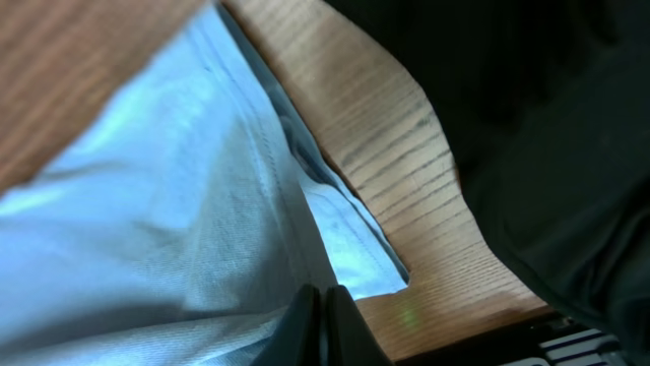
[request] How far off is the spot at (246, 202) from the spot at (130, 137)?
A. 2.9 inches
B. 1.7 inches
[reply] A.
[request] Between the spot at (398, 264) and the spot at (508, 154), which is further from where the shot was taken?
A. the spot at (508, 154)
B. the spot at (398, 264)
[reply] B.
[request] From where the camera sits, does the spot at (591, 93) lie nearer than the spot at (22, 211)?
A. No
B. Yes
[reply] B.
